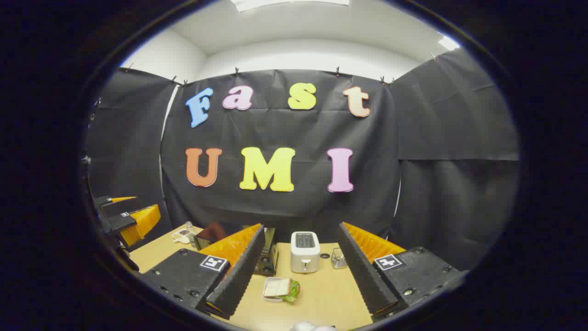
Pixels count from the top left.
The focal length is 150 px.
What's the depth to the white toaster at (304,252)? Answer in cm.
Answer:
About 50.2 cm from the camera.
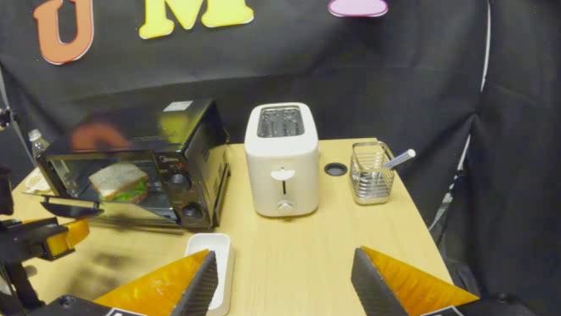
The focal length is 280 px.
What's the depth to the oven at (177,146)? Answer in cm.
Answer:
About 38.5 cm from the camera.
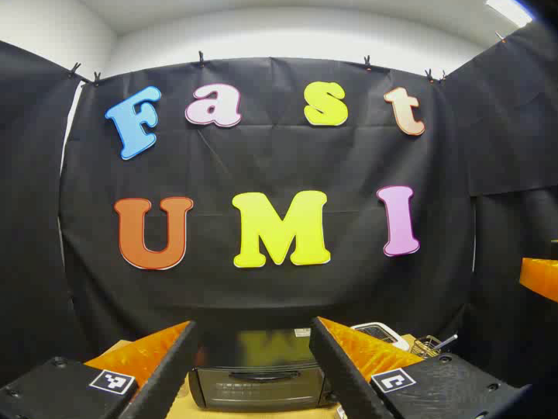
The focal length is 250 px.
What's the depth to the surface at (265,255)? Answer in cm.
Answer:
About 88.1 cm from the camera.
